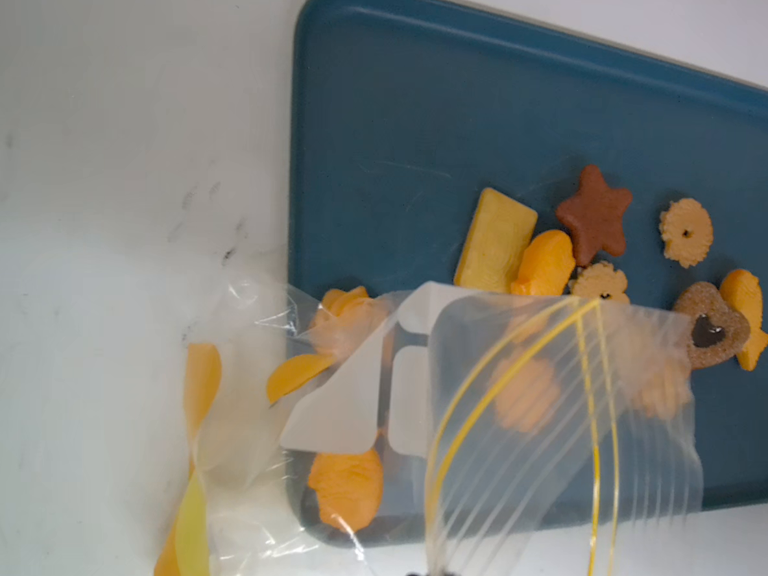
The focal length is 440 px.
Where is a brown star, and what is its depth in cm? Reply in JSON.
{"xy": [589, 213], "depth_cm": 24.4}
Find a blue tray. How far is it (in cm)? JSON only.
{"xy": [446, 99], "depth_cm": 23.9}
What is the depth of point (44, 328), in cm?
18.9
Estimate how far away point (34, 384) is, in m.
0.188
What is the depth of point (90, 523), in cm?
19.4
